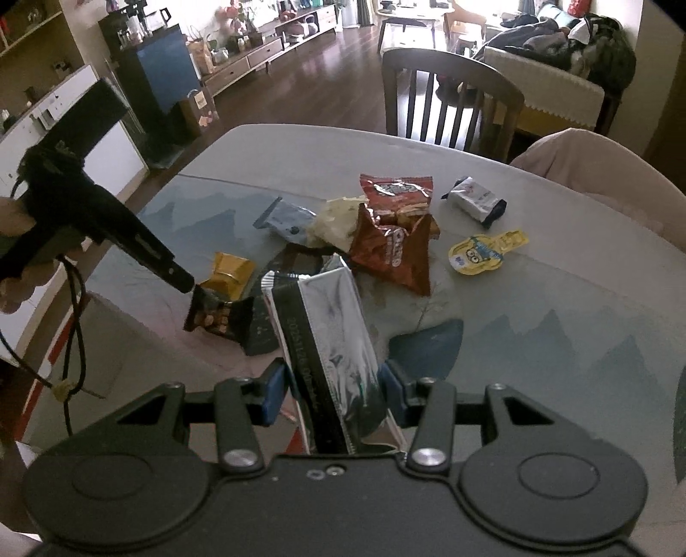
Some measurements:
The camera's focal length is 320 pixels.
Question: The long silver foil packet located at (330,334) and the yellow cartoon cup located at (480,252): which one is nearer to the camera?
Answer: the long silver foil packet

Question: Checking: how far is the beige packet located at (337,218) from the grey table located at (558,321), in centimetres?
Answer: approximately 28.7 cm

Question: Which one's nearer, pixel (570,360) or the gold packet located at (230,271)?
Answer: pixel (570,360)

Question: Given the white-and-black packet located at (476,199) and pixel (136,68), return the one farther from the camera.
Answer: pixel (136,68)

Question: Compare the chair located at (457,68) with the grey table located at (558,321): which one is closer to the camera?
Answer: the grey table

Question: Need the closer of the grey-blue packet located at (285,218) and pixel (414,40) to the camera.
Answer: the grey-blue packet located at (285,218)

